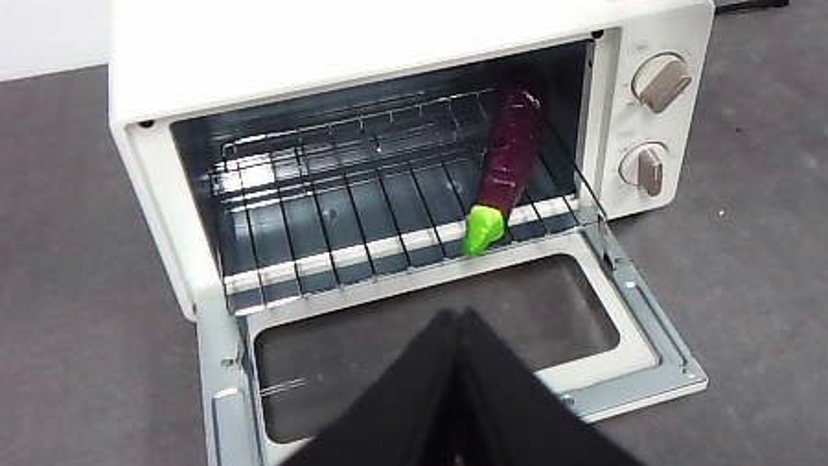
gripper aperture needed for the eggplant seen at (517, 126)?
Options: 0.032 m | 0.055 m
0.032 m
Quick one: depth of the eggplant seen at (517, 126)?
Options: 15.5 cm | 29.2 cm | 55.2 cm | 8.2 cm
55.2 cm
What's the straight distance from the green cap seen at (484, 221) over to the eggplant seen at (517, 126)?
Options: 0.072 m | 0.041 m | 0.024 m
0.072 m
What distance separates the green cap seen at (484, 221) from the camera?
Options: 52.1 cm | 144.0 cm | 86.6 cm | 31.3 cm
52.1 cm
